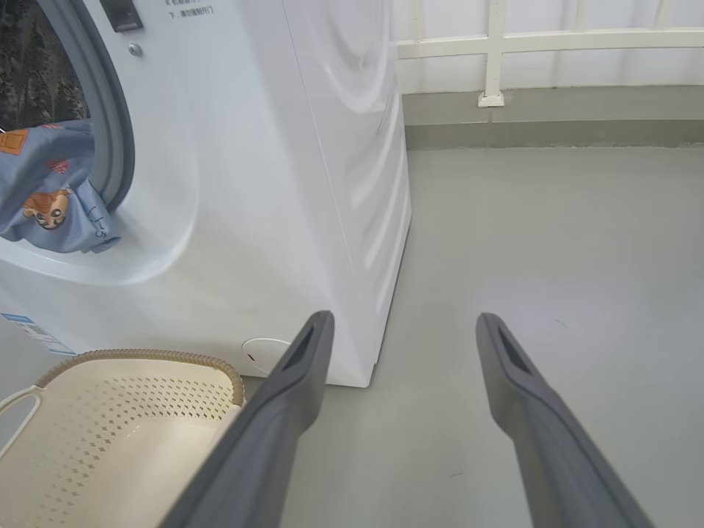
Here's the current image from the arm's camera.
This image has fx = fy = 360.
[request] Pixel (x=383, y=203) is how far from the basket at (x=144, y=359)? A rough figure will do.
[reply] 36 cm
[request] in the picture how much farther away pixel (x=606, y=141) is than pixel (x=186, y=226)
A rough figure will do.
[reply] 46 cm
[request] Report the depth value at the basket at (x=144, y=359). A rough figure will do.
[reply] 45 cm
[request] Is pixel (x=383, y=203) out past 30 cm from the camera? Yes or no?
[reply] yes
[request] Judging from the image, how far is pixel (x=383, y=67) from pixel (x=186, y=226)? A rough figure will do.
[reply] 31 cm
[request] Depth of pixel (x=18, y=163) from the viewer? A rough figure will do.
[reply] 34 cm
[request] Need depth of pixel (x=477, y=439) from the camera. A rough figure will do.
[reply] 42 cm
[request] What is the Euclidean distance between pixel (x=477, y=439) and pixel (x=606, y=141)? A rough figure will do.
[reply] 79 cm
